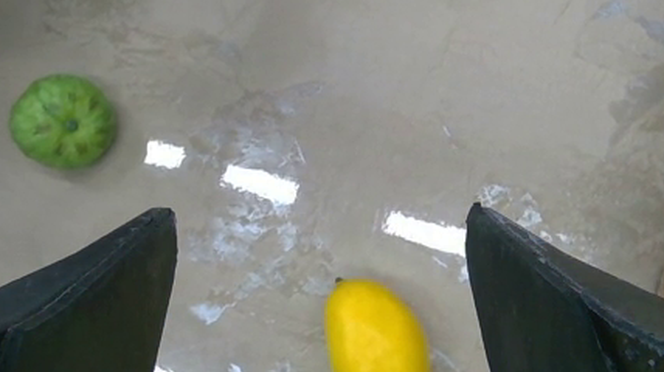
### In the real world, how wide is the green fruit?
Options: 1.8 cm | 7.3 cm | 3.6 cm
7.3 cm

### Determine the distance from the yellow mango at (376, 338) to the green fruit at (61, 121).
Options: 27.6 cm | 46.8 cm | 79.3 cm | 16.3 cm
27.6 cm

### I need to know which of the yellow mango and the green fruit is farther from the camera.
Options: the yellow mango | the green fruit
the green fruit

